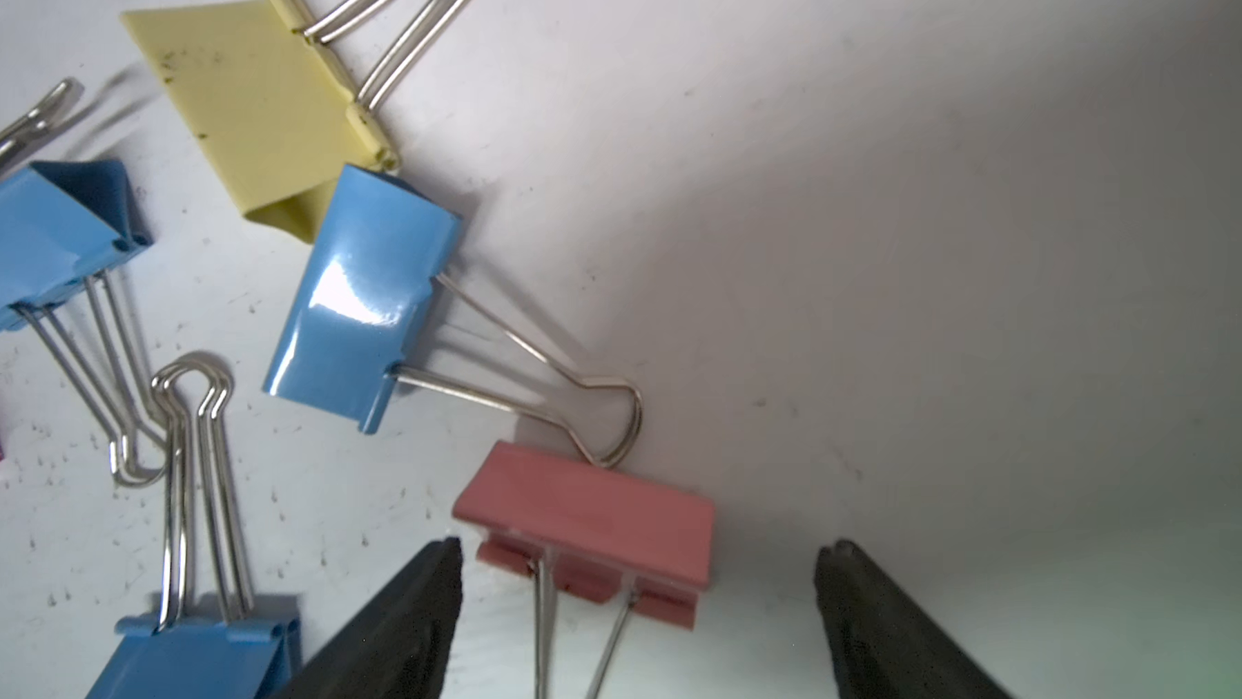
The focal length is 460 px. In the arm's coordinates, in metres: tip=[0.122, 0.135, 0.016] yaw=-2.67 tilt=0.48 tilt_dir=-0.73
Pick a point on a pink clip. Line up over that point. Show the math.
Pink clip: pixel (587, 519)
Where the gripper would land: (638, 563)
Error right in the picture ≈ -0.010 m
Error up in the picture ≈ 0.009 m
Picture right, in the arm's axes = (cos(yaw), sin(yaw)) = (cos(-2.67), sin(-2.67)) = (-0.891, -0.454)
Picture up, in the arm's axes = (-sin(yaw), cos(yaw)) = (0.454, -0.891)
Move = error right × picture right + error up × picture up = -0.010 × (-0.891, -0.454) + 0.009 × (0.454, -0.891) = (0.013, -0.003) m
Target = tip + move = (0.122, 0.135) + (0.013, -0.003) = (0.135, 0.132) m
Length of the move = √(0.013² + (-0.003)²) = 0.013 m
Already lined up (within 0.02 m)? 0.013 < 0.02, so yes
